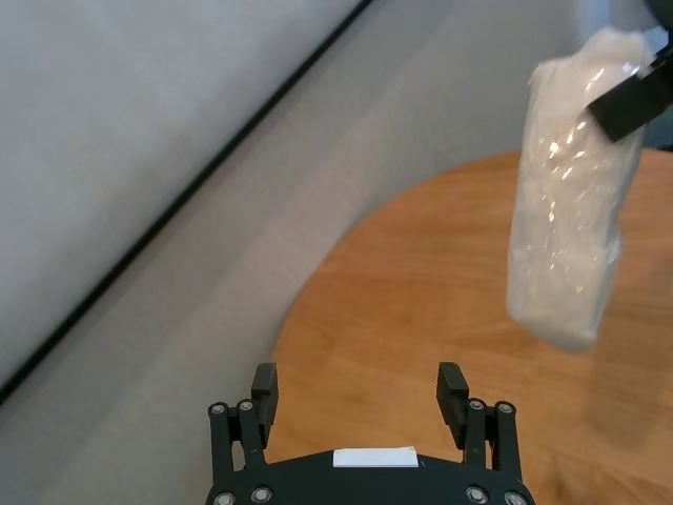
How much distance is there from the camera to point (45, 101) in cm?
38.6

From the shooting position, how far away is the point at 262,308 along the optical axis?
623 mm

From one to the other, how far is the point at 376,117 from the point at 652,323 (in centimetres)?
47.5

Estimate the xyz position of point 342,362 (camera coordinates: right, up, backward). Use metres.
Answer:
(0.014, -0.135, -0.529)

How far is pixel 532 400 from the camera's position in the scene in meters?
0.382

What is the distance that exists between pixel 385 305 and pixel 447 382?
39.7 cm

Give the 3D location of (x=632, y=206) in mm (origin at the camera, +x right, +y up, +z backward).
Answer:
(328, 54, -446)

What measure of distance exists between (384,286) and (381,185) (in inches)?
8.84

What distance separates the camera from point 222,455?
4.72 inches

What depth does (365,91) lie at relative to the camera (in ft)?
2.129

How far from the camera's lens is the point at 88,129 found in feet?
1.354

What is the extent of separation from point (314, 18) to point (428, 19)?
25.7 centimetres

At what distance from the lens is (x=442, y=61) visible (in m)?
0.744

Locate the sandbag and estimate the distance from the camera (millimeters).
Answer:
[568,158], 170 millimeters

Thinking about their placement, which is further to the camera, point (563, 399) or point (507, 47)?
point (507, 47)

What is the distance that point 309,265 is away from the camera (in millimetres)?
662

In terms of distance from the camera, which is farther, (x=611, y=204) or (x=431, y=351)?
(x=431, y=351)

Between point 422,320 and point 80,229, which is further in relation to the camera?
point 422,320
